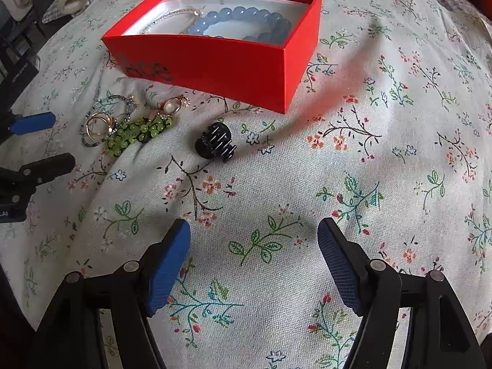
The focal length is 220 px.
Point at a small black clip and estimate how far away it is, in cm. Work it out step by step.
Location: (214, 144)
Edge pixels: (203, 132), (232, 155)
Apparent size = √((232 - 203)² + (155 - 132)²) = 37 px
Physical size ≈ 2.3 cm
Distance from the camera = focal length × physical size / apparent size = 220 × 2.3 / 37 = 13.7 cm
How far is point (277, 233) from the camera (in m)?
0.12
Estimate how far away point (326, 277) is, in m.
0.11
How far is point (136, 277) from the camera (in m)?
0.07
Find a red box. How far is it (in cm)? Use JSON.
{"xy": [260, 74], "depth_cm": 12.3}
